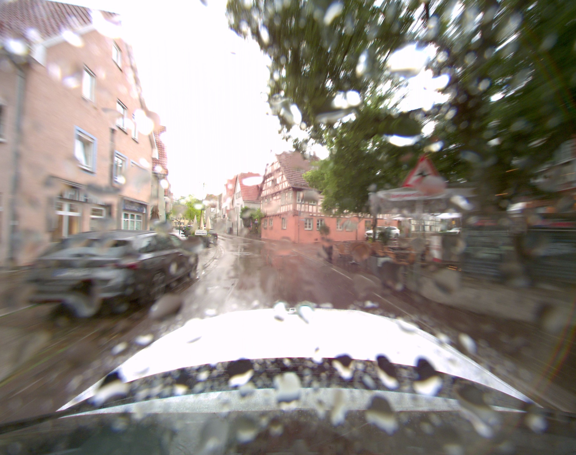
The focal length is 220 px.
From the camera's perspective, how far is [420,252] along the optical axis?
663 centimetres

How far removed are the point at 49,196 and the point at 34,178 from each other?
0.75 m

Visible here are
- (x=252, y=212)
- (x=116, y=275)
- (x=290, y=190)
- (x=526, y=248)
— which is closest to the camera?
(x=116, y=275)

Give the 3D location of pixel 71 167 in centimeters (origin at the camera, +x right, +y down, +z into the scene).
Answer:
(-830, -217, 813)

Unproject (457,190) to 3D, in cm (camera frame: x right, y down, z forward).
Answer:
(438, -92, 569)

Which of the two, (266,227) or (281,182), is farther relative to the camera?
(266,227)

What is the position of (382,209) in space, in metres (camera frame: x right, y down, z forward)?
(4.26, -0.79, 10.15)

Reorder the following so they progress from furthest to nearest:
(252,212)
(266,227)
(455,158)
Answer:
1. (252,212)
2. (266,227)
3. (455,158)

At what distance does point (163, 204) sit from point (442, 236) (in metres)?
23.3

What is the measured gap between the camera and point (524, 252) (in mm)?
4316

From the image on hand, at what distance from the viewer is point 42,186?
22.8 ft

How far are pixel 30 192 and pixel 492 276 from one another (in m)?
12.1

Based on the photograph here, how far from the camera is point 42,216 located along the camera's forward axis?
7.00 m

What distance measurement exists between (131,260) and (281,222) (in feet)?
66.7

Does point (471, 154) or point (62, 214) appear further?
point (62, 214)

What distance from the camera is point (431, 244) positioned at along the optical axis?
19.5ft

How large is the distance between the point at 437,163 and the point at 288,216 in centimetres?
1709

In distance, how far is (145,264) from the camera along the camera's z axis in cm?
409

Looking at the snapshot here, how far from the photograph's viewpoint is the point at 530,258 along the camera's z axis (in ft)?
14.0

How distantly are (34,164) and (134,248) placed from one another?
6.28 meters

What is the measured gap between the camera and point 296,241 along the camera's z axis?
70.0 feet

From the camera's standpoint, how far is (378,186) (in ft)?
43.2

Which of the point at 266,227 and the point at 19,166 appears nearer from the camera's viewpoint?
the point at 19,166
